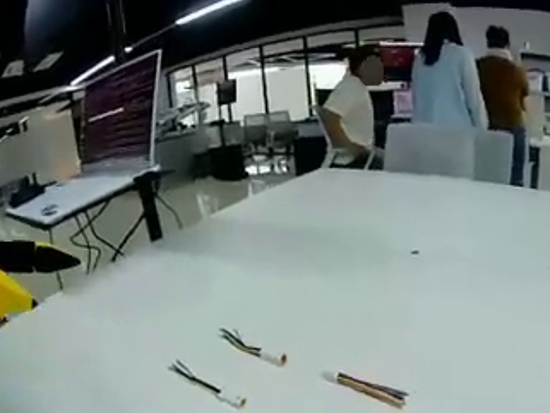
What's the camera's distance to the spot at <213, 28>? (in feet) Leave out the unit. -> 20
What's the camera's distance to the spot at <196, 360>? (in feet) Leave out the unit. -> 1
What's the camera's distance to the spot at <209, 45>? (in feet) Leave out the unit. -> 20
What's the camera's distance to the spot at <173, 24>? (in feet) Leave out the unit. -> 16
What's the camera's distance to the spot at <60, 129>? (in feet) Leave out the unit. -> 18
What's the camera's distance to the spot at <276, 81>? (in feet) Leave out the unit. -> 21
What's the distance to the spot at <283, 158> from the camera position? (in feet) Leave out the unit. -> 19
